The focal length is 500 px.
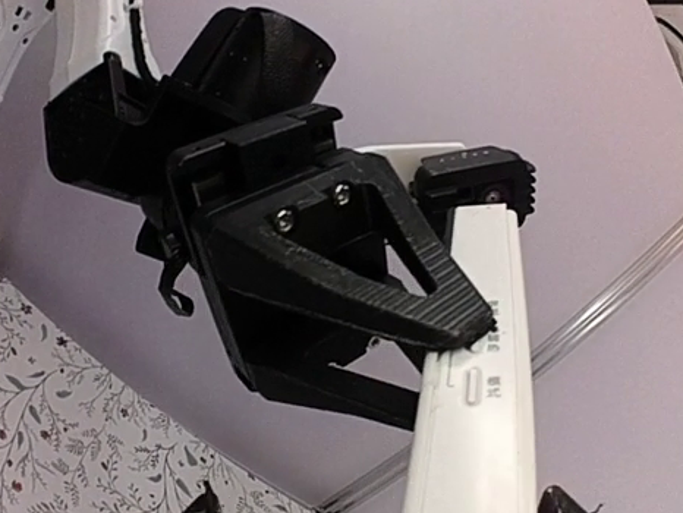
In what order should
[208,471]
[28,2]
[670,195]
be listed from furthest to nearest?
1. [670,195]
2. [208,471]
3. [28,2]

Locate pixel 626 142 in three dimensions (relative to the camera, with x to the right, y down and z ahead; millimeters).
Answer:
(442, -179, 679)

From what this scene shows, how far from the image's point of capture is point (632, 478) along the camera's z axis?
21.67 inches

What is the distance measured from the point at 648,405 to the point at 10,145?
0.95 m

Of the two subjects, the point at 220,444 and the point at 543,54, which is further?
the point at 220,444

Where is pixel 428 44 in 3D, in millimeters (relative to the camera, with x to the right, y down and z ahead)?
(107, -267, 584)

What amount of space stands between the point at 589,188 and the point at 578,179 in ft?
0.09

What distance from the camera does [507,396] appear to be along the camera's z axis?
9.7cm

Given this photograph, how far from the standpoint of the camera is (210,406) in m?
0.74

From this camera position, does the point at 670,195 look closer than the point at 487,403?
No

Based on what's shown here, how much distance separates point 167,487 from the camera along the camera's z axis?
557 millimetres

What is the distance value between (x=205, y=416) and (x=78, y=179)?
0.59 metres

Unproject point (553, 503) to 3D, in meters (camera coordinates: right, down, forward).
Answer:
(0.040, 0.048, 0.082)

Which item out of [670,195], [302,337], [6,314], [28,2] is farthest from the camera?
[670,195]

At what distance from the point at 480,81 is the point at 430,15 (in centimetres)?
11.0

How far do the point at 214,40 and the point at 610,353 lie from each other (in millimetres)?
749

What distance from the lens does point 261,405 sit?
2.473ft

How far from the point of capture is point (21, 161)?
21.86 inches

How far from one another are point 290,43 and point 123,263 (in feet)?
1.65

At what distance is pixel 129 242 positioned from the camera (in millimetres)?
622

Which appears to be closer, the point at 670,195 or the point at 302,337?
the point at 302,337

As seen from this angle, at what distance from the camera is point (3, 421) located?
1.361 ft

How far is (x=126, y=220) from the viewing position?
24.05 inches
